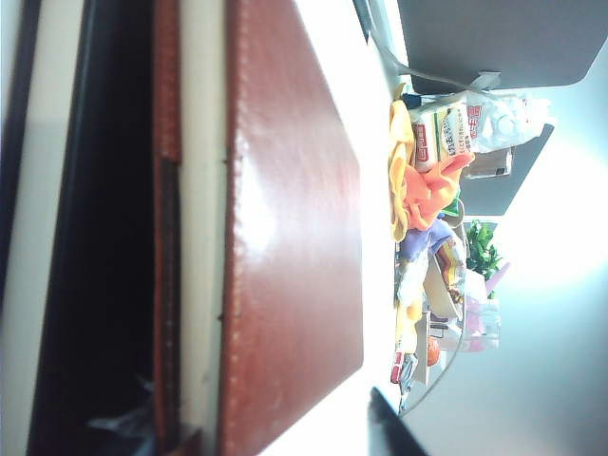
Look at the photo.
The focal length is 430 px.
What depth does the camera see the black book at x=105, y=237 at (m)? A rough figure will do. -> 0.10
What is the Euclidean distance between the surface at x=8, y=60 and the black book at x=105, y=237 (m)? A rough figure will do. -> 0.05
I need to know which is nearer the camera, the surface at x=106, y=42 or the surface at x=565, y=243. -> surface at x=106, y=42
